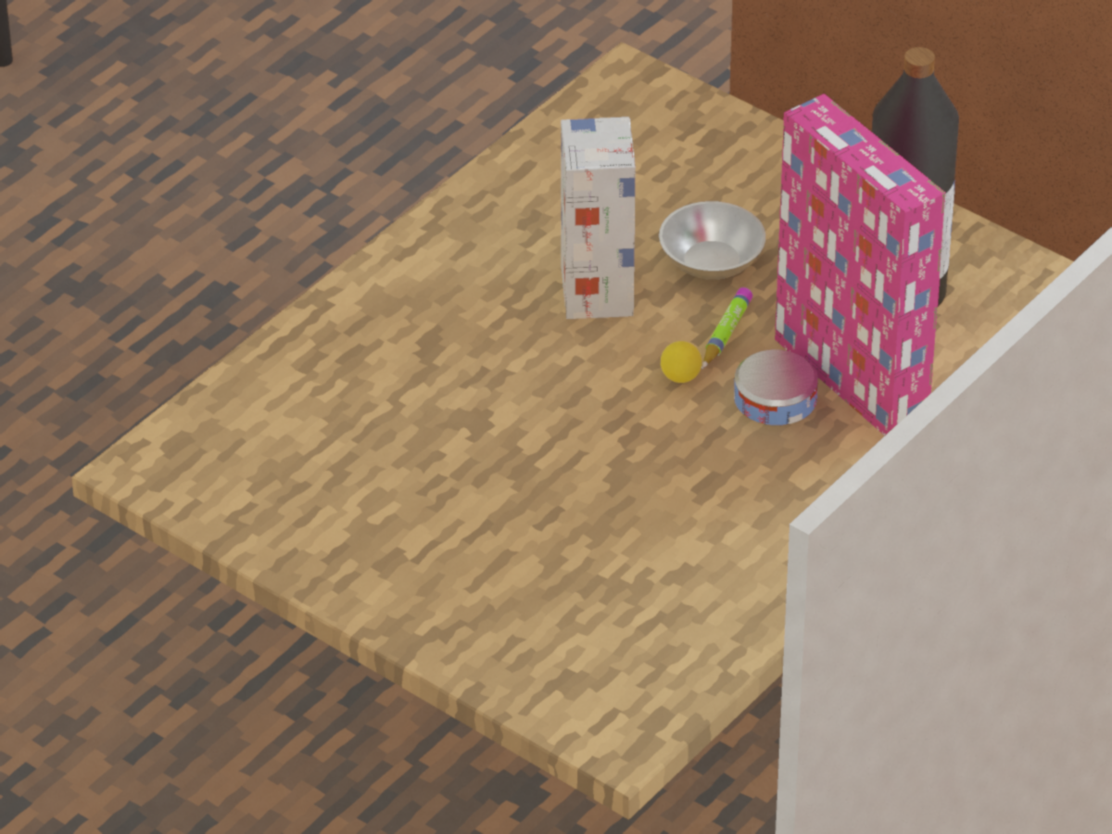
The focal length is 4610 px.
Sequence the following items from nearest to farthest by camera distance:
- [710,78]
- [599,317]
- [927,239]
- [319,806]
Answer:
[927,239], [599,317], [319,806], [710,78]

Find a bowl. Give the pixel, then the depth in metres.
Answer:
(712, 239), 4.897 metres

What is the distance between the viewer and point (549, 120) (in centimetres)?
505.1

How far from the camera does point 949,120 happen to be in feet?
15.303

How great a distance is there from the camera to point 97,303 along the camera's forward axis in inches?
229.00

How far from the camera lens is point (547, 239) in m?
4.905

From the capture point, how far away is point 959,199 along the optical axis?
17.332 ft

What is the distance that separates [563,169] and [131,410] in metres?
1.117

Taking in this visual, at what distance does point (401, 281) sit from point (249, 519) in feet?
1.272

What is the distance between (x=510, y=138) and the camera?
5.029 metres

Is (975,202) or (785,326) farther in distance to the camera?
(975,202)

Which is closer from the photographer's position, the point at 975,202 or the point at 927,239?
the point at 927,239

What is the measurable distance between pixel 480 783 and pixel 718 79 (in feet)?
4.292

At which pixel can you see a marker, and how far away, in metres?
(726,324), 4.779 metres

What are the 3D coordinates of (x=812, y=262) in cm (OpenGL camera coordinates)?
(25.9, 15.6, -465.5)

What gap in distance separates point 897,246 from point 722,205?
42.2 centimetres

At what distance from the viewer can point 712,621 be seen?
4485mm

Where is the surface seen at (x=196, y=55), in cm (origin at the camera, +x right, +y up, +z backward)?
(-48.2, 48.6, -618.6)

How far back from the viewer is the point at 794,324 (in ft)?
15.543
